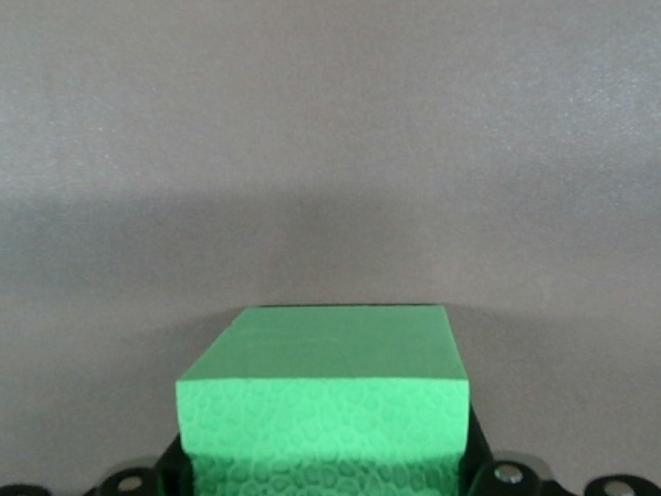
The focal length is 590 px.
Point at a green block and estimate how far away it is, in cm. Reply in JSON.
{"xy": [325, 414], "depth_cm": 12.1}
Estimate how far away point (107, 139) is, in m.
0.180
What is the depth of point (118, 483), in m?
0.112
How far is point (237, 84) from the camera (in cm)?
17.9
